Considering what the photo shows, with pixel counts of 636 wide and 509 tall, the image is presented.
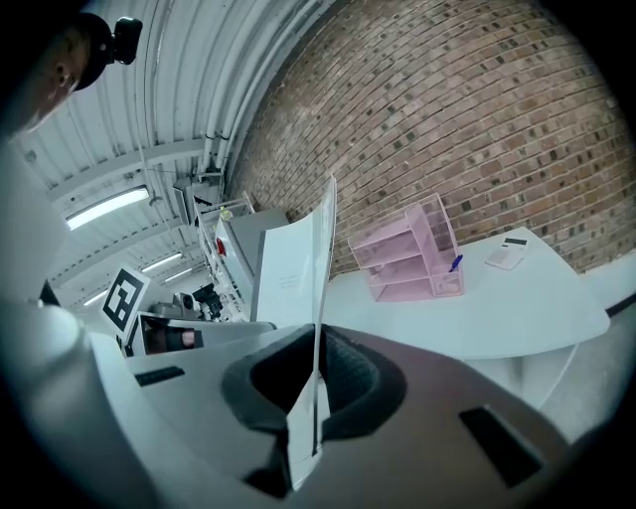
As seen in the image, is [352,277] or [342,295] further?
[352,277]

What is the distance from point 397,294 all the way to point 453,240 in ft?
0.951

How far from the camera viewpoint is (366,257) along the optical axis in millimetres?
548

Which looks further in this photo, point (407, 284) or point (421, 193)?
point (421, 193)

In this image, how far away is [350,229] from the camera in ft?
3.198

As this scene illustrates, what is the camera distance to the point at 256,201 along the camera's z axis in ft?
5.410

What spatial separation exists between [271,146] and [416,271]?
143.8 centimetres

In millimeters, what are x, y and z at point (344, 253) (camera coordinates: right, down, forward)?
(194, 6, 1086)

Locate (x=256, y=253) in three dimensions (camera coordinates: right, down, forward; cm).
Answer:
(-43.2, 0.5, 101.4)

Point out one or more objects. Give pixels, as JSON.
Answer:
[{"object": "notebook", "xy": [296, 267]}]

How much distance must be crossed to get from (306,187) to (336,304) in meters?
0.854

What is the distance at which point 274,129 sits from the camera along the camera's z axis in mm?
1046

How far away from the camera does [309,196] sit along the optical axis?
1096mm

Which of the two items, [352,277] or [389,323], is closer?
[389,323]

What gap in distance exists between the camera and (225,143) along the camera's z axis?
48.91 inches

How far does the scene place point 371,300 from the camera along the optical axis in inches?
23.44

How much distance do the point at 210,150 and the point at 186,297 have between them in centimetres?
184.5

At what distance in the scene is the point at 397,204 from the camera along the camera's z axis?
0.714 meters
